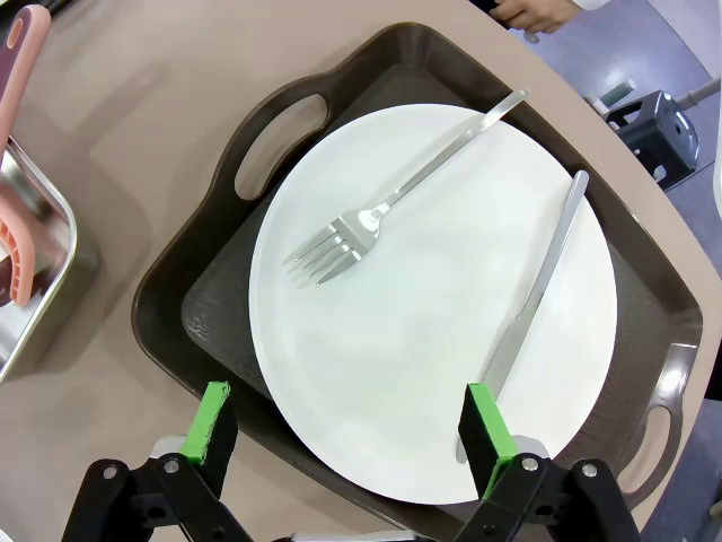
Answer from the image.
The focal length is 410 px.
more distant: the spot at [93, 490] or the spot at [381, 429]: the spot at [381, 429]
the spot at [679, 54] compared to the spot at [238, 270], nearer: the spot at [238, 270]
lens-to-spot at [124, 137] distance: 233 mm
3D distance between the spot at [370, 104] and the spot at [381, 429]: 213 mm
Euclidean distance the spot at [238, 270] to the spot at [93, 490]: 174 mm
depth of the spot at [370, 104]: 269 mm
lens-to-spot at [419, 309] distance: 244 mm
